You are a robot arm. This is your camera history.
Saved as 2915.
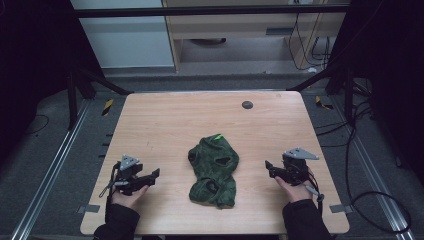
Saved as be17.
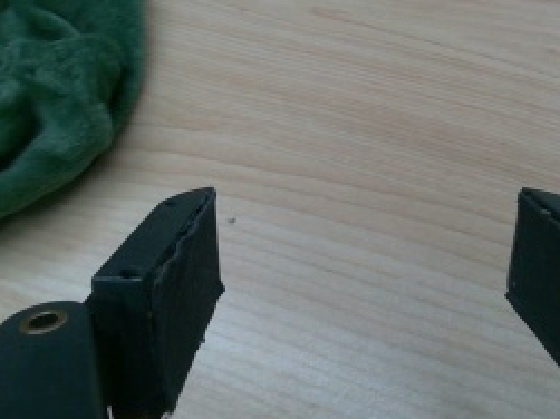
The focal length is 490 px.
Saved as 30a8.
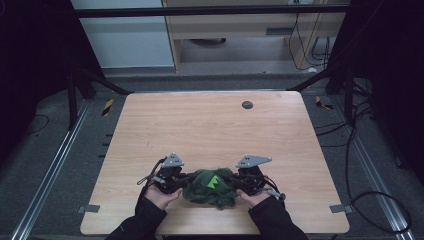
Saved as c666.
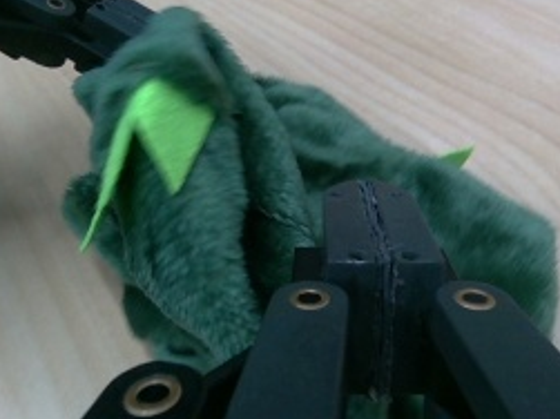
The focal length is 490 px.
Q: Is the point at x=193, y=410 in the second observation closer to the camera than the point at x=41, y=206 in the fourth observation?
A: Yes.
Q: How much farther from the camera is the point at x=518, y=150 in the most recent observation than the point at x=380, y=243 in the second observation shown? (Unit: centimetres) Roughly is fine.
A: 3
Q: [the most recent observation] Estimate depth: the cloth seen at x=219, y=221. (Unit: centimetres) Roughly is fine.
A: 11
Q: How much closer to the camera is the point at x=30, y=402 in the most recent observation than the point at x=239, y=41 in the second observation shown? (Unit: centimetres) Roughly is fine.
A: 4
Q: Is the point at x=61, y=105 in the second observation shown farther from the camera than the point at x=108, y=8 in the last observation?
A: Yes.
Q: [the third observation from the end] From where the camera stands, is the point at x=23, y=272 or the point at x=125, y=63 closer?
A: point at x=23, y=272
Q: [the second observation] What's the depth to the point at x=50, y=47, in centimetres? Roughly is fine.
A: 20
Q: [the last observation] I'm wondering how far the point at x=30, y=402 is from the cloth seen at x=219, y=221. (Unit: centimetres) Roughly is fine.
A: 14
